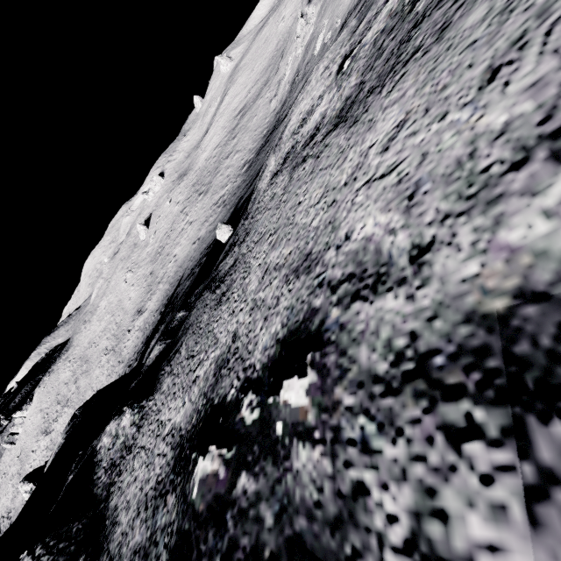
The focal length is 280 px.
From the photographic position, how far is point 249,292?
1.77 metres

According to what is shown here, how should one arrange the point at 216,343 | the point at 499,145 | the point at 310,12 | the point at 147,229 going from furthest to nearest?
the point at 147,229 → the point at 310,12 → the point at 216,343 → the point at 499,145

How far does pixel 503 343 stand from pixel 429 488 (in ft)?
1.00

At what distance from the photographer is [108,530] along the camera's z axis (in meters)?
1.83

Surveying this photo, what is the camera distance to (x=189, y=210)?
38.9 metres

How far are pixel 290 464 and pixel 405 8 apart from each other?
7.54ft

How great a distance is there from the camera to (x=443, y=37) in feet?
3.53

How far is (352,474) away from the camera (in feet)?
2.12

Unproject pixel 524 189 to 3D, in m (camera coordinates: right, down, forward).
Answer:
(0.52, -0.19, 0.60)

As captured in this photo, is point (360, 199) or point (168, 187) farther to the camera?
point (168, 187)

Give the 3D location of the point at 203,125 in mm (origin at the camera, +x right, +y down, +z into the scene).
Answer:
(-16765, -33818, 61312)

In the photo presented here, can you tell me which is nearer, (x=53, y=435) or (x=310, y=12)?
(x=310, y=12)

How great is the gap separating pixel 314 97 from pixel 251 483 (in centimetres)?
273

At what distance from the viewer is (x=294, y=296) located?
1216mm

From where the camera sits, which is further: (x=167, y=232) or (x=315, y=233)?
(x=167, y=232)

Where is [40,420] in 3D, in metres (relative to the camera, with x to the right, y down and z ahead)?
(-46.34, 27.02, 54.22)

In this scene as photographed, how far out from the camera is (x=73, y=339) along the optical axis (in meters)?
65.6

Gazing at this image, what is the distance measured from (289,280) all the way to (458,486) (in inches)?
38.2

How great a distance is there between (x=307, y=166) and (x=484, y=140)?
1238mm

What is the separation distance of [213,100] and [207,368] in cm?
7249

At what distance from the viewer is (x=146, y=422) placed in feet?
7.80

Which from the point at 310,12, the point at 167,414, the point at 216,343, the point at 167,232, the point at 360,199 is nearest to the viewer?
the point at 360,199

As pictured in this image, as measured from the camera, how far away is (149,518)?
1.45 metres
